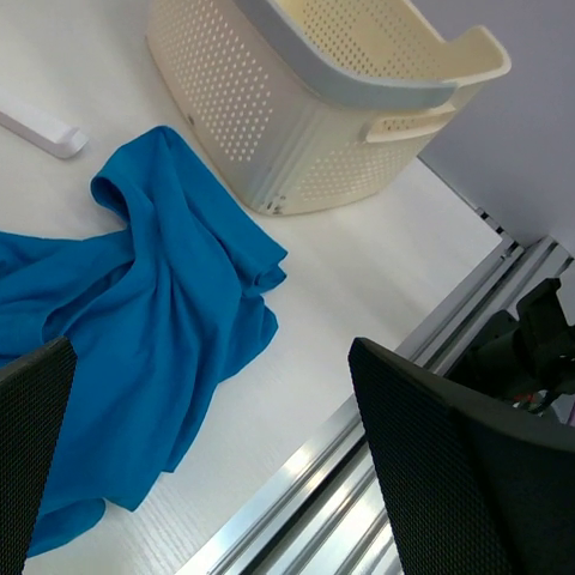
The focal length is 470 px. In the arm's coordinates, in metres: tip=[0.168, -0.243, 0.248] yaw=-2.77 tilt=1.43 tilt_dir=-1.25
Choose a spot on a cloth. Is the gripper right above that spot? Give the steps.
Cloth: at (157, 304)
Going straight down, the gripper lands at: (129, 465)
Error right in the picture ≈ 0.011 m
Error up in the picture ≈ 0.124 m
Picture right, in the arm's axes = (cos(yaw), sin(yaw)) = (cos(-2.77), sin(-2.77)) = (-0.932, -0.363)
Picture up, in the arm's axes = (-sin(yaw), cos(yaw)) = (0.363, -0.932)
Move = error right · picture right + error up · picture up = 0.011 · (-0.932, -0.363) + 0.124 · (0.363, -0.932) = (0.035, -0.120) m
Target = tip + move = (0.168, -0.243) + (0.035, -0.120) = (0.203, -0.363) m
Distance to move = √(0.035² + (-0.120)²) = 0.125 m
Lined up (within 0.02 m)? 0.125 ≥ 0.02, so no
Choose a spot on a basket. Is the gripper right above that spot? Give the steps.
Basket: at (310, 98)
Going straight down, the gripper lands at: (129, 465)
Error right in the picture ≈ 0.105 m
Error up in the picture ≈ 0.275 m
Picture right, in the arm's axes = (cos(yaw), sin(yaw)) = (cos(-2.77), sin(-2.77)) = (-0.932, -0.363)
Picture up, in the arm's axes = (-sin(yaw), cos(yaw)) = (0.363, -0.932)
Move = error right · picture right + error up · picture up = 0.105 · (-0.932, -0.363) + 0.275 · (0.363, -0.932) = (0.002, -0.294) m
Target = tip + move = (0.168, -0.243) + (0.002, -0.294) = (0.170, -0.537) m
Distance to move = √(0.002² + (-0.294)²) = 0.294 m
Lined up (within 0.02 m)? 0.294 ≥ 0.02, so no
